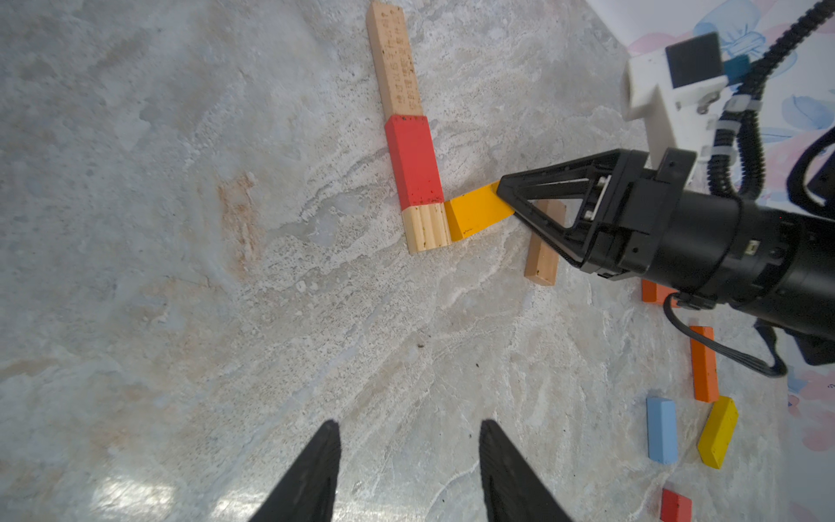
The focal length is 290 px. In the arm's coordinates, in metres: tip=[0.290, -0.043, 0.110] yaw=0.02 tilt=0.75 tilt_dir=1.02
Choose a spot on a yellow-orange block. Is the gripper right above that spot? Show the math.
Yellow-orange block: pixel (474, 212)
Spot straight below the gripper: (340, 374)
Offset right in the picture ≈ 0.095 m
Offset up in the picture ≈ 0.106 m
Picture right, in the arm's axes = (cos(yaw), sin(yaw)) = (cos(0.02), sin(0.02)) = (1.000, 0.020)
Picture up, in the arm's axes = (-sin(yaw), cos(yaw)) = (-0.020, 1.000)
Move = offset right × picture right + offset up × picture up = 0.095 × (1.000, 0.020) + 0.106 × (-0.020, 1.000) = (0.093, 0.108) m
Goal = tip + move = (0.290, -0.043) + (0.093, 0.108) = (0.383, 0.065) m
Distance to move = √(0.093² + 0.108²) = 0.143 m
Lined up (within 0.02 m)? 0.143 ≥ 0.02, so no
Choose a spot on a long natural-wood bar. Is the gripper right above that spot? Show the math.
Long natural-wood bar: pixel (396, 58)
Spot straight below the gripper: (340, 374)
Offset right in the picture ≈ 0.028 m
Offset up in the picture ≈ 0.201 m
Picture right, in the arm's axes = (cos(yaw), sin(yaw)) = (cos(0.02), sin(0.02)) = (1.000, 0.020)
Picture up, in the arm's axes = (-sin(yaw), cos(yaw)) = (-0.020, 1.000)
Move = offset right × picture right + offset up × picture up = 0.028 × (1.000, 0.020) + 0.201 × (-0.020, 1.000) = (0.024, 0.202) m
Goal = tip + move = (0.290, -0.043) + (0.024, 0.202) = (0.314, 0.159) m
Distance to move = √(0.024² + 0.202²) = 0.203 m
Lined up (within 0.02 m)? 0.203 ≥ 0.02, so no
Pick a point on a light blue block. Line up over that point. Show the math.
Light blue block: pixel (661, 429)
Spot straight below the gripper: (340, 374)
Offset right in the picture ≈ 0.350 m
Offset up in the picture ≈ -0.084 m
Picture right, in the arm's axes = (cos(yaw), sin(yaw)) = (cos(0.02), sin(0.02)) = (1.000, 0.020)
Picture up, in the arm's axes = (-sin(yaw), cos(yaw)) = (-0.020, 1.000)
Move = offset right × picture right + offset up × picture up = 0.350 × (1.000, 0.020) + (-0.084) × (-0.020, 1.000) = (0.352, -0.077) m
Goal = tip + move = (0.290, -0.043) + (0.352, -0.077) = (0.642, -0.120) m
Distance to move = √(0.352² + (-0.077)²) = 0.360 m
Already lined up (within 0.02 m)? 0.360 ≥ 0.02, so no
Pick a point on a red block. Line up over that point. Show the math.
Red block: pixel (413, 161)
Spot straight below the gripper: (340, 374)
Offset right in the picture ≈ 0.042 m
Offset up in the picture ≈ 0.133 m
Picture right, in the arm's axes = (cos(yaw), sin(yaw)) = (cos(0.02), sin(0.02)) = (1.000, 0.020)
Picture up, in the arm's axes = (-sin(yaw), cos(yaw)) = (-0.020, 1.000)
Move = offset right × picture right + offset up × picture up = 0.042 × (1.000, 0.020) + 0.133 × (-0.020, 1.000) = (0.039, 0.134) m
Goal = tip + move = (0.290, -0.043) + (0.039, 0.134) = (0.329, 0.091) m
Distance to move = √(0.039² + 0.134²) = 0.140 m
Already lined up (within 0.02 m)? 0.140 ≥ 0.02, so no
